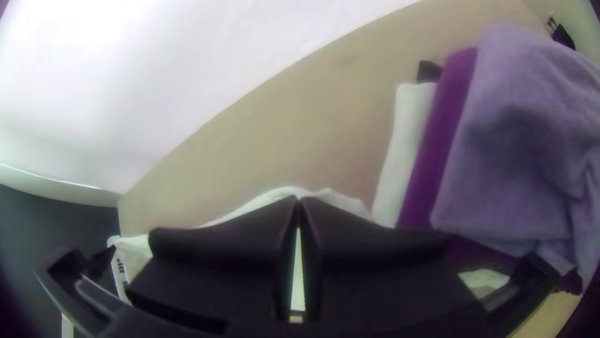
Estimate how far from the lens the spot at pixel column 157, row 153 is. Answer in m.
Along the camera's viewing axis, the spot at pixel column 157, row 153 is 0.588 m out.

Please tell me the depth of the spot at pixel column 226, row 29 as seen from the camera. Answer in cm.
The distance between the lens and the spot at pixel column 226, row 29 is 31.1 cm.

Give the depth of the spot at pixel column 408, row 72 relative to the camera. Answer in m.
The spot at pixel column 408, row 72 sits 0.205 m from the camera.

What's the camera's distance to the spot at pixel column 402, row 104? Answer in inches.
Seen from the camera, the spot at pixel column 402, row 104 lies at a depth of 6.0 in.

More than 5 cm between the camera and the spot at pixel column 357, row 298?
No.

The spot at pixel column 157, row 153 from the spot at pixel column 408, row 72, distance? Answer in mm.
The straight-line distance between the spot at pixel column 157, row 153 and the spot at pixel column 408, row 72 is 705 mm.

